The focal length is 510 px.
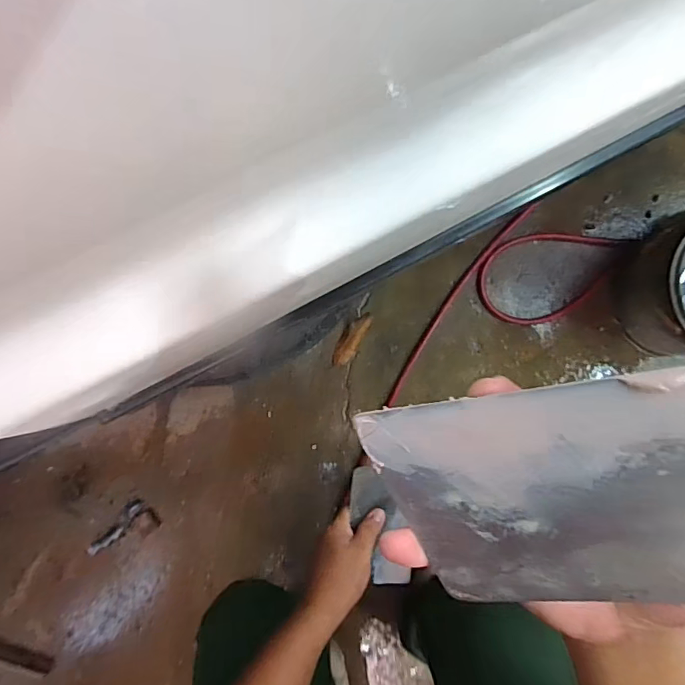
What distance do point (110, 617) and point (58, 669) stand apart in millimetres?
161

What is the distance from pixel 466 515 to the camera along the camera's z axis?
0.207 metres

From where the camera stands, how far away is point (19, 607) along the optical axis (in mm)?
1025

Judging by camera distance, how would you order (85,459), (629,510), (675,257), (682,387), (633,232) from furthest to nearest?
1. (85,459)
2. (633,232)
3. (675,257)
4. (629,510)
5. (682,387)

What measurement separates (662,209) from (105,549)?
4.067ft

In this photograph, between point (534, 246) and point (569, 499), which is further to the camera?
point (534, 246)

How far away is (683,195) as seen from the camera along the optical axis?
2.983ft

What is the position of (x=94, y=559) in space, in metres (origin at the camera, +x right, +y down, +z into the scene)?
(-0.496, 0.434, 1.002)

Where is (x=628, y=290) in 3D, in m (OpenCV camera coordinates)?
(0.493, -0.090, 0.878)

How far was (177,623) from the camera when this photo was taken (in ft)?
3.271

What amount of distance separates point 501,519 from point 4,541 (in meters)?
1.164

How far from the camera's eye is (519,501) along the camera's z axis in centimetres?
19.8

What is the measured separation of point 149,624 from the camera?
1004mm

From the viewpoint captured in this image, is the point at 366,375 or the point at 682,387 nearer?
the point at 682,387

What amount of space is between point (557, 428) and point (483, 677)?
43.1 cm

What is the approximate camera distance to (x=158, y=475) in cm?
100.4

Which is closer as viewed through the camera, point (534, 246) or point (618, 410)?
point (618, 410)

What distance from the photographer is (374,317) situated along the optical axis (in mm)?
961

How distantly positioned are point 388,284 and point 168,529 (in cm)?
65.2

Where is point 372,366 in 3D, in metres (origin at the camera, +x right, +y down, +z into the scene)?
(0.057, 0.047, 0.973)

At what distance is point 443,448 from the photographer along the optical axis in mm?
198

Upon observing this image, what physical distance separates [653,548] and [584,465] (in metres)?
0.043

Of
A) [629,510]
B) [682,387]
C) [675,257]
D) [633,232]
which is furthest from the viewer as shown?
[633,232]
